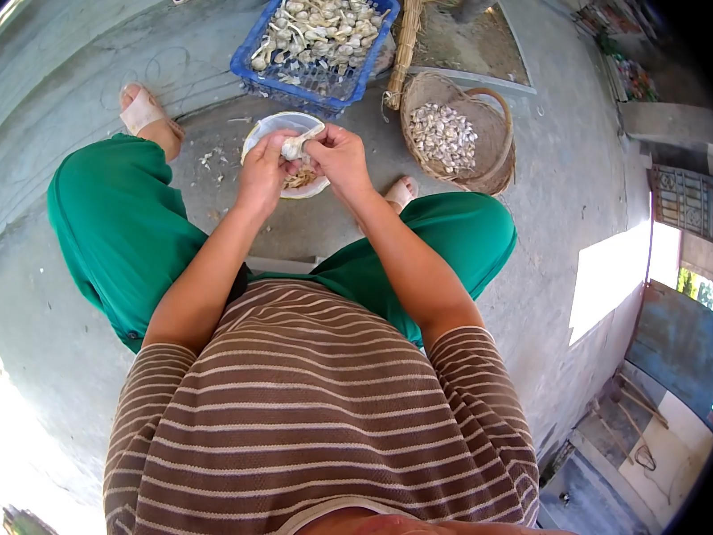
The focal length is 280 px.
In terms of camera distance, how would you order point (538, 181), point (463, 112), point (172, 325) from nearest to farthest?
point (172, 325), point (463, 112), point (538, 181)

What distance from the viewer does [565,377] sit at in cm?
165.3

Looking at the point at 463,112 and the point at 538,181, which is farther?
the point at 538,181

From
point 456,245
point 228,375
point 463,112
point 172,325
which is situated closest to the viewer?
point 228,375

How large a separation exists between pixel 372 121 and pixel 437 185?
0.295 m

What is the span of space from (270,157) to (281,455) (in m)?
0.332

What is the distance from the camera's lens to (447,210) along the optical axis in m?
0.424

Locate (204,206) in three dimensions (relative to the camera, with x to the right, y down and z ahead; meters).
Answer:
(-0.440, -0.186, 0.707)

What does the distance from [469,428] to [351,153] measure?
0.339m

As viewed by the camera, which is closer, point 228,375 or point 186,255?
point 228,375

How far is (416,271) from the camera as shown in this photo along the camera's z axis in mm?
354

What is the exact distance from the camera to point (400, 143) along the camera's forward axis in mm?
810

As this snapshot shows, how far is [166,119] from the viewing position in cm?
46.0

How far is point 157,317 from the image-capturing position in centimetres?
27.0

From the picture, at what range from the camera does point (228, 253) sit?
320 millimetres

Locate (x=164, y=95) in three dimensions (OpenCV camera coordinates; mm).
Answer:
(-456, -438, 456)

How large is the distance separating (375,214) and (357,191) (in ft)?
0.124

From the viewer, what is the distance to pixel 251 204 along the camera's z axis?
1.062 ft

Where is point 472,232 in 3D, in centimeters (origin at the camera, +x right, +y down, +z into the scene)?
(17.7, -5.3, 38.9)

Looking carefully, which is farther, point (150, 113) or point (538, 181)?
point (538, 181)

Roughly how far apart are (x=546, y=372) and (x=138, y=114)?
2.403 m

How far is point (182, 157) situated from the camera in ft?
2.096

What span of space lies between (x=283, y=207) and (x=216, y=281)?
0.500 meters
